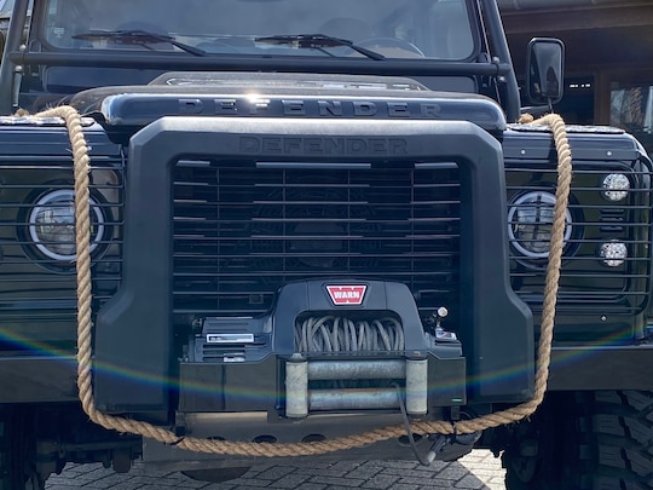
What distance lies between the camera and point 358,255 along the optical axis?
3.08 metres

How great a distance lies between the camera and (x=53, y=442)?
3368mm

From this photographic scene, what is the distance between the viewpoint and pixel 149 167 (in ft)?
9.45

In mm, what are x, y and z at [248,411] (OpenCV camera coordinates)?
(-190, 408, 2857)

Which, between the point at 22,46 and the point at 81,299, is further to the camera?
the point at 22,46

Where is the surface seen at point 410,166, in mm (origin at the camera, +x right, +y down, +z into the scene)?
(219, -204, 3044)

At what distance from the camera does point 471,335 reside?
9.79 feet

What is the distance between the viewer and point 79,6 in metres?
4.23

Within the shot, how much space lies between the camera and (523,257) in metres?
3.20

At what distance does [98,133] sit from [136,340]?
22.9 inches

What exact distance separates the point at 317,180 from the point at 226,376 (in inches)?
22.9

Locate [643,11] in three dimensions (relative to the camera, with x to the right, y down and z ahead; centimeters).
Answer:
(276, -202, 1013)

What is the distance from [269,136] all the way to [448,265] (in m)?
0.59

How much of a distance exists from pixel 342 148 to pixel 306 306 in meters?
0.41

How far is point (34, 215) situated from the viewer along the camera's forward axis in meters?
3.01

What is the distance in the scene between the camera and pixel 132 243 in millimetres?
2870

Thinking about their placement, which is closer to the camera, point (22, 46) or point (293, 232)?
point (293, 232)

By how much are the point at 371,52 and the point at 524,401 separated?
1641 mm

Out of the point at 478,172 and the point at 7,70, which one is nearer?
the point at 478,172

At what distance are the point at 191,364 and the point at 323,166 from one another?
1.98 feet

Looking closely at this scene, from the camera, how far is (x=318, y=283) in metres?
3.03
